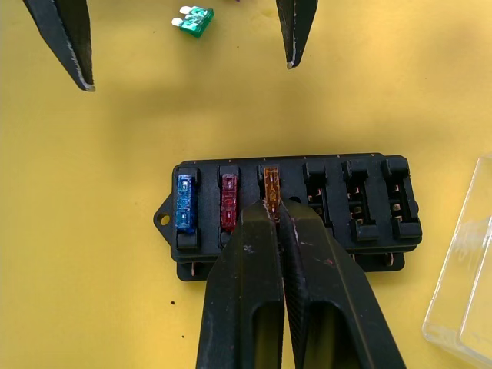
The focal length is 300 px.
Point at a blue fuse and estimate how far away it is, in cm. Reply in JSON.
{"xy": [186, 203], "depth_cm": 10.8}
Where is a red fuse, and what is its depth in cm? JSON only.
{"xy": [228, 203], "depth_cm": 11.0}
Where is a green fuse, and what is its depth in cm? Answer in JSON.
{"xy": [194, 19], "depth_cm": 15.8}
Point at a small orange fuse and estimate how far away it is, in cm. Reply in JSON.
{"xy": [269, 184], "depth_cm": 10.9}
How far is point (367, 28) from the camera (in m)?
0.163
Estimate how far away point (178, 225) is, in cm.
10.5
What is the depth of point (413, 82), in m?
0.154
